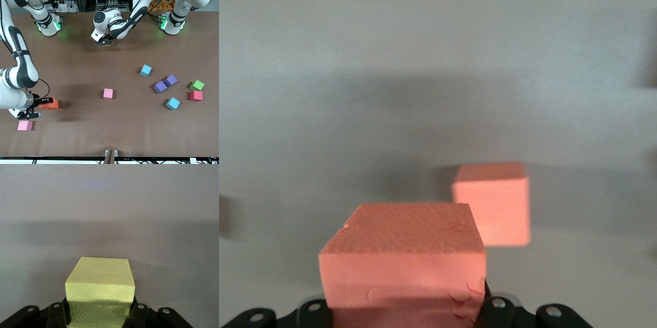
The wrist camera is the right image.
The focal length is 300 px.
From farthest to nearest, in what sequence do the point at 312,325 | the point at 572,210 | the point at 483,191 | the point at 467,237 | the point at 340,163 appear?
the point at 340,163 > the point at 572,210 > the point at 483,191 > the point at 467,237 > the point at 312,325

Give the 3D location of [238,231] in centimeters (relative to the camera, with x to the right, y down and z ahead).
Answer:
(-26.6, 9.0, 38.5)

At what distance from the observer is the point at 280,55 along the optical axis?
12.33 inches

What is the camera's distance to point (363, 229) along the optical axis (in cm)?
12.8

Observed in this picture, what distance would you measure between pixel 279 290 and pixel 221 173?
0.17 meters

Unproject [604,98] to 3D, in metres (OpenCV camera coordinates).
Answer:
(0.151, -0.059, 0.267)

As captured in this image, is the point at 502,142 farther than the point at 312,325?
Yes

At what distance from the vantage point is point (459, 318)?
0.11 m

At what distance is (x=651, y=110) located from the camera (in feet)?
0.86

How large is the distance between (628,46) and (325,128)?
11.93 inches

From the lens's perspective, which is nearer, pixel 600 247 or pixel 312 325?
pixel 312 325

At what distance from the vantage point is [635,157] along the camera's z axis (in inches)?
10.79

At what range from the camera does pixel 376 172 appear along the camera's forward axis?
0.33 metres

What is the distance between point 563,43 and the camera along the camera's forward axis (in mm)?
262

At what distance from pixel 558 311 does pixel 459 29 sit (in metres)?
0.25

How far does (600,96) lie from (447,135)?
14.5cm

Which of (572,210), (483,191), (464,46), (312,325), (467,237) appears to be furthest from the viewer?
(572,210)

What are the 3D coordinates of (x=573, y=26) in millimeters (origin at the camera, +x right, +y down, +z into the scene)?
(118, -120, 257)

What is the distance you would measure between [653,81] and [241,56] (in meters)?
0.41

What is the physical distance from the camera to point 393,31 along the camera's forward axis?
0.29 meters

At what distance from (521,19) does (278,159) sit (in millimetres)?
303

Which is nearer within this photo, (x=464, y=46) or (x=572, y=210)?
(x=464, y=46)

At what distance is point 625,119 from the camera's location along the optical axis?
10.54 inches
